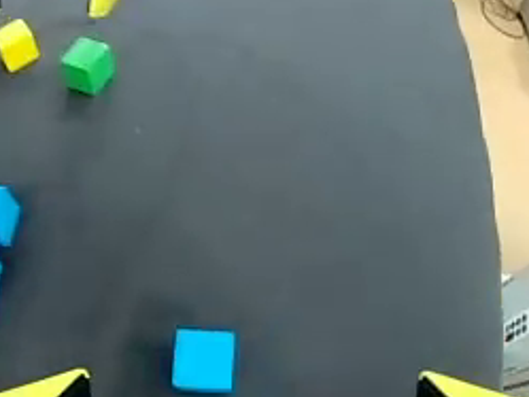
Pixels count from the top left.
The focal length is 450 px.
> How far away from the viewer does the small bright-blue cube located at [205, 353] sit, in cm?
Roughly 22.0 cm from the viewpoint.
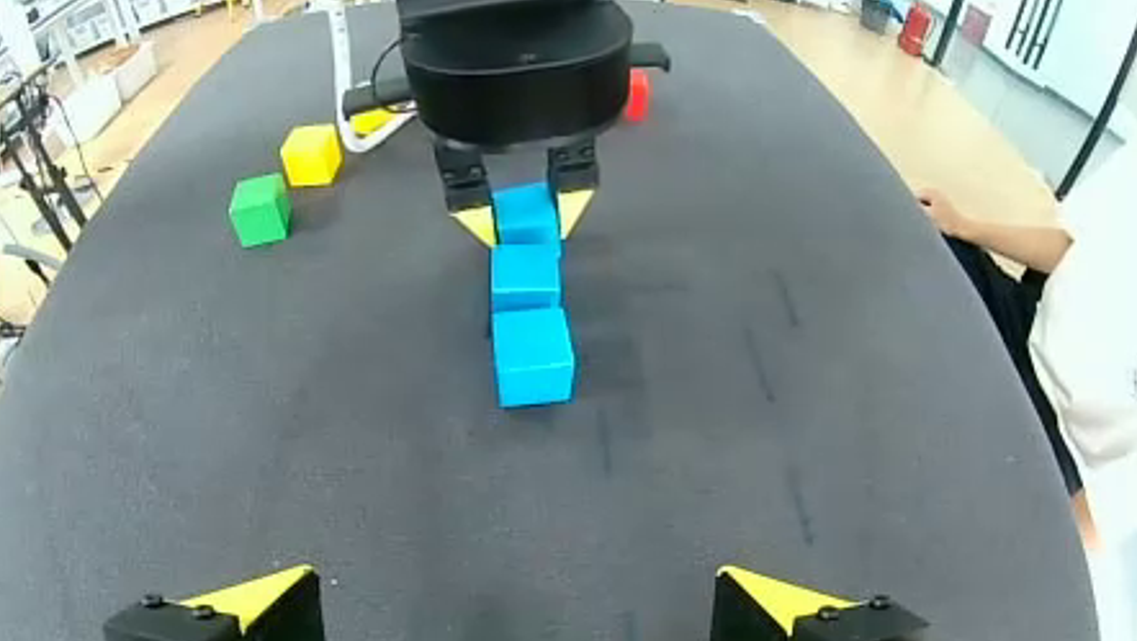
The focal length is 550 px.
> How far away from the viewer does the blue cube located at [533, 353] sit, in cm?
Roughly 21.7 cm from the viewpoint.
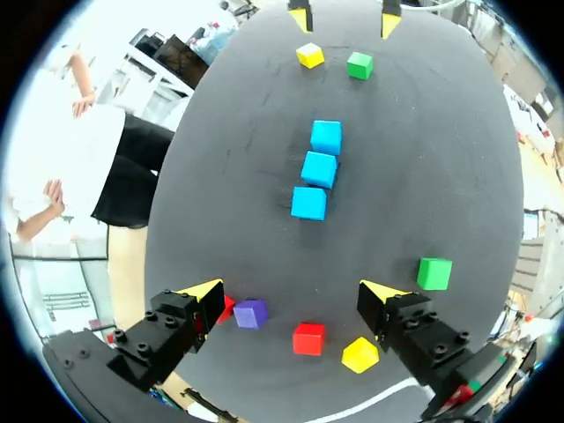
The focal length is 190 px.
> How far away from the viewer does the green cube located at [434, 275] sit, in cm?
Roughly 13.8 cm from the viewpoint.
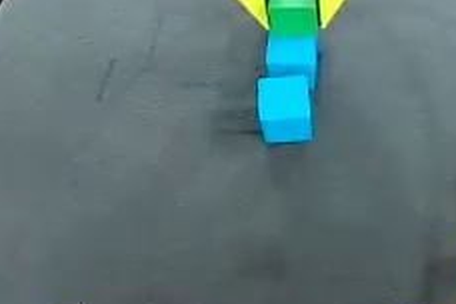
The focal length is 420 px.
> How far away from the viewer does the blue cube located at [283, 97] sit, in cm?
Roughly 24.9 cm from the viewpoint.
